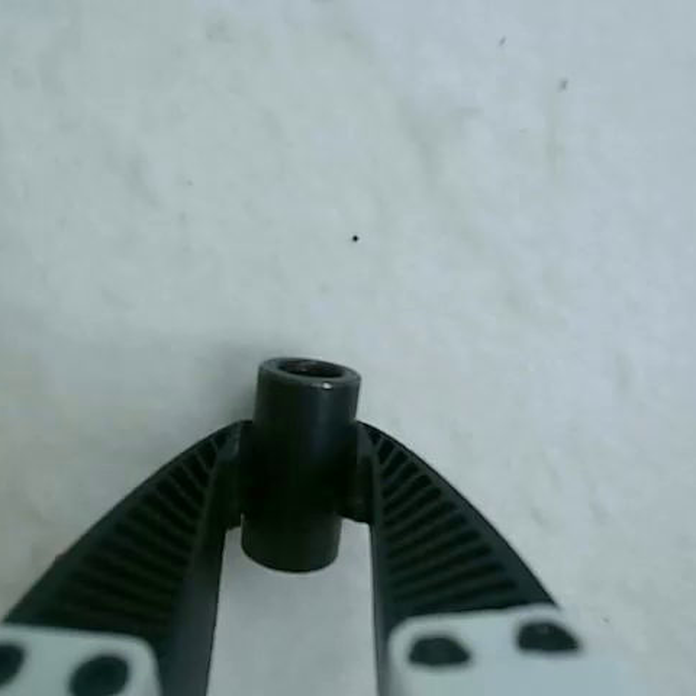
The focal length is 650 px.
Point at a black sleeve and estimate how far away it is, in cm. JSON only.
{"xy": [303, 480], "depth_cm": 11.5}
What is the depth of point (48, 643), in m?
0.074
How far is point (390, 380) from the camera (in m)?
0.129
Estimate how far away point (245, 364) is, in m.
0.126
